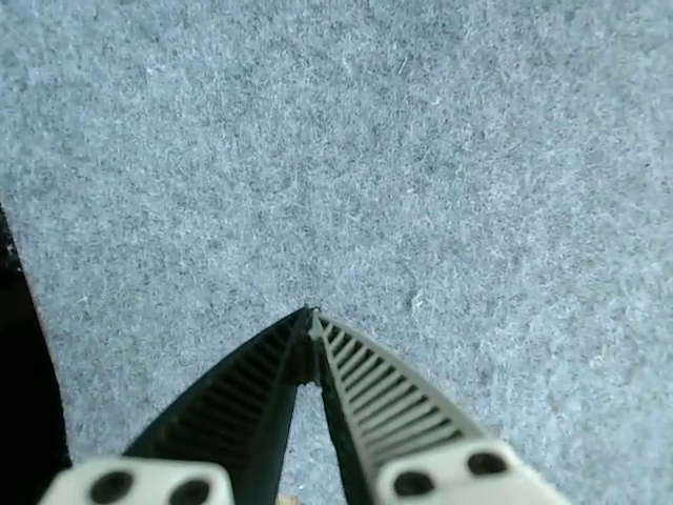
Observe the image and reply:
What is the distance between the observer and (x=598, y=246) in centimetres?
19.0

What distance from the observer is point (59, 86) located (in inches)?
6.69

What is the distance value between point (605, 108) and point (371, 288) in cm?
11.1

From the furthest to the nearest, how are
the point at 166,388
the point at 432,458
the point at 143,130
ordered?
1. the point at 166,388
2. the point at 143,130
3. the point at 432,458

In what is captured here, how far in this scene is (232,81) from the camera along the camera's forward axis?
172 millimetres

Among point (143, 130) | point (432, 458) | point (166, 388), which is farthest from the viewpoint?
point (166, 388)

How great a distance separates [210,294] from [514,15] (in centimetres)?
15.3

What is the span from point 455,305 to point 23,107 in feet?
0.585

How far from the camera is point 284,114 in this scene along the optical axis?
17.5 cm

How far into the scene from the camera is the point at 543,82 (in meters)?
0.177

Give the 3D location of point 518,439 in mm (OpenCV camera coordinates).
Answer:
(79, 80, 207)

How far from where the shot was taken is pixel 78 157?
0.576ft

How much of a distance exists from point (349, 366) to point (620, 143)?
0.148 meters

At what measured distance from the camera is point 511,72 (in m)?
0.175

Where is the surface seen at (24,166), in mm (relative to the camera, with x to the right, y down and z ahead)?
(-114, -32, 175)

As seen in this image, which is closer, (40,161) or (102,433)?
(40,161)

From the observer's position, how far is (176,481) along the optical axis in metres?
0.071

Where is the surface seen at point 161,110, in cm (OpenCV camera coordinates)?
(-6.3, -5.2, 17.3)

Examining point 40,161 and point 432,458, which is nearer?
point 432,458

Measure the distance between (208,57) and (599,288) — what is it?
17.6 centimetres

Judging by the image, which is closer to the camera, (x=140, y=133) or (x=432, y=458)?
(x=432, y=458)

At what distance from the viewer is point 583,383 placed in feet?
0.665

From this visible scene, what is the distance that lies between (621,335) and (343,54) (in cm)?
16.0
